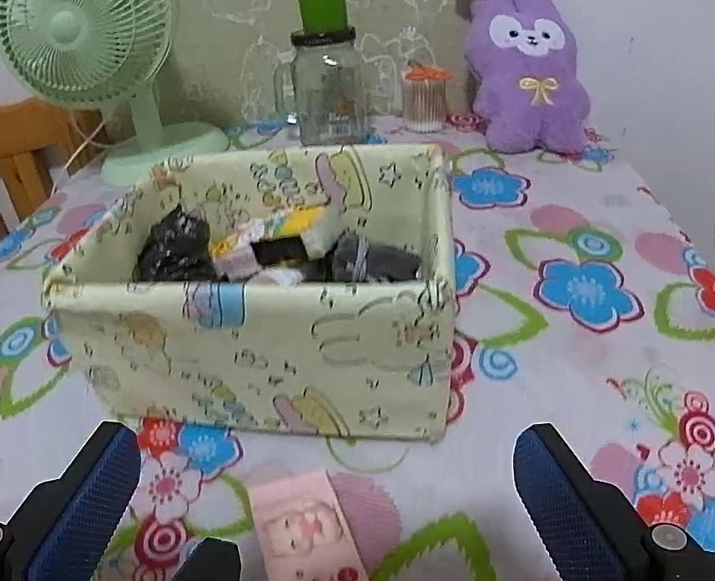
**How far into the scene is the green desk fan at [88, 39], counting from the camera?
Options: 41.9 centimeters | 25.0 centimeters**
41.9 centimeters

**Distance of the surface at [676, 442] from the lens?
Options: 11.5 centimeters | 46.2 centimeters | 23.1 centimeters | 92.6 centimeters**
23.1 centimeters

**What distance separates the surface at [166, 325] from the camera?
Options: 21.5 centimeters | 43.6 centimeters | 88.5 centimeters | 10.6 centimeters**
21.5 centimeters

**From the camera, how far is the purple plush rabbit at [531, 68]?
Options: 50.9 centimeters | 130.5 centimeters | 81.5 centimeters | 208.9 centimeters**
50.9 centimeters

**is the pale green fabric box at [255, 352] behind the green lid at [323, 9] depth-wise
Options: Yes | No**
No

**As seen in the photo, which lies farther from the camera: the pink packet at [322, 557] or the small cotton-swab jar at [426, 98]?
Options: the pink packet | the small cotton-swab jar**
the small cotton-swab jar

